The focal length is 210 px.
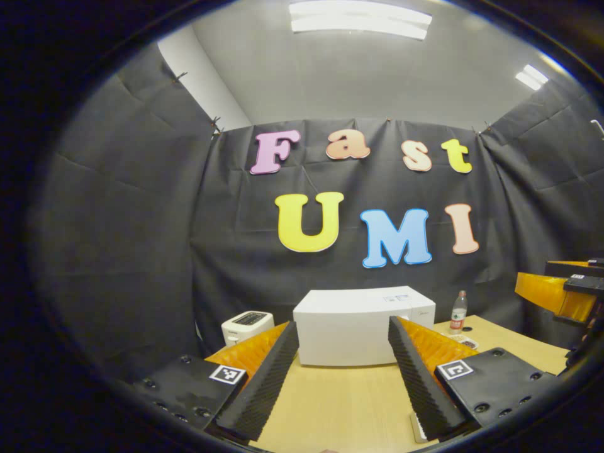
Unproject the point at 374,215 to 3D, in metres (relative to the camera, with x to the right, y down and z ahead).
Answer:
(0.352, -0.063, 0.943)

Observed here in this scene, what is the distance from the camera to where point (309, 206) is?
1.014 metres

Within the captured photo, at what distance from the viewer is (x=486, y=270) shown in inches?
28.61

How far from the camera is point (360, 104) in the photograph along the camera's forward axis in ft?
7.302

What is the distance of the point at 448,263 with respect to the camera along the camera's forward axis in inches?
32.06

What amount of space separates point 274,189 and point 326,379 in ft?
3.308

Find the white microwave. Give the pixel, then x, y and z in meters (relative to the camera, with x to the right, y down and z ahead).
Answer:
(346,327), at (0.118, 0.336, 0.509)

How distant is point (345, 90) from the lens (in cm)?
205.6

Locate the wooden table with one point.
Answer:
(336, 402)

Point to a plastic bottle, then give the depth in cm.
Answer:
[458, 311], 55.8 cm

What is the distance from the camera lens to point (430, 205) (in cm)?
90.2

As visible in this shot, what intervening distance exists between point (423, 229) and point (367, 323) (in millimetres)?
647

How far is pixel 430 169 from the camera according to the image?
3.110ft

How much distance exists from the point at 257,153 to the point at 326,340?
117.8 cm

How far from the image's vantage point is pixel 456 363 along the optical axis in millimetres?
49

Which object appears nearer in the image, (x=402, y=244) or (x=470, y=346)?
(x=470, y=346)

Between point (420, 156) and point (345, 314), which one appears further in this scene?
point (420, 156)

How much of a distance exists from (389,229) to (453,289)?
1.676 feet

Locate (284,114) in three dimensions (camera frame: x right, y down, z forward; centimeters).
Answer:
(-34.7, -194.8, 265.8)

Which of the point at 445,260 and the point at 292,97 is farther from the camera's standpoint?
the point at 292,97
